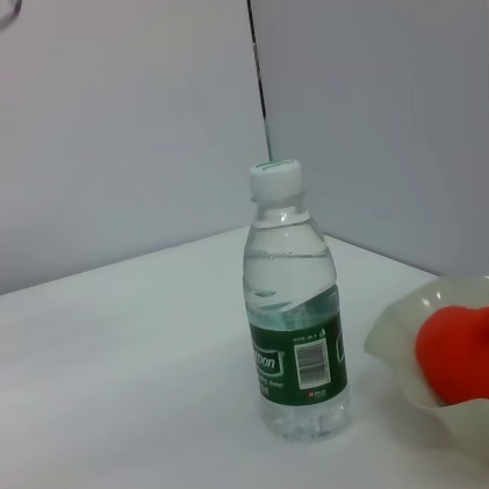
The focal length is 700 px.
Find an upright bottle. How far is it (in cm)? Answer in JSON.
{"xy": [296, 304], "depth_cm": 42.7}
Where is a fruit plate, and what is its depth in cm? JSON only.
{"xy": [476, 419], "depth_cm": 37.8}
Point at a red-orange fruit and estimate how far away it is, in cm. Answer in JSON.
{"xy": [488, 354], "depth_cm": 43.8}
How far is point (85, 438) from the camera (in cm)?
50.7
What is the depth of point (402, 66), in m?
0.649
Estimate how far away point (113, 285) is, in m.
0.806
